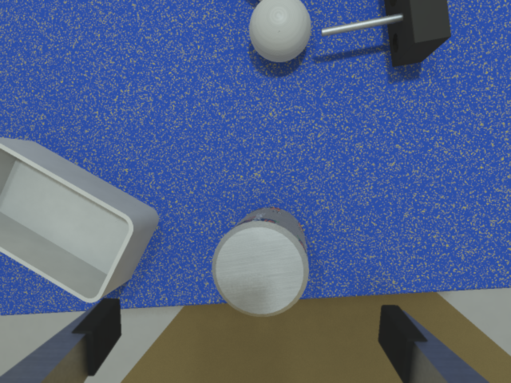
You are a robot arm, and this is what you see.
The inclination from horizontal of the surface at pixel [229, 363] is 90°.
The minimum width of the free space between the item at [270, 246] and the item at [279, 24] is 14.2 cm.
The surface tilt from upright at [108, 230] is 90°.
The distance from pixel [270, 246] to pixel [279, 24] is 18.9 cm.
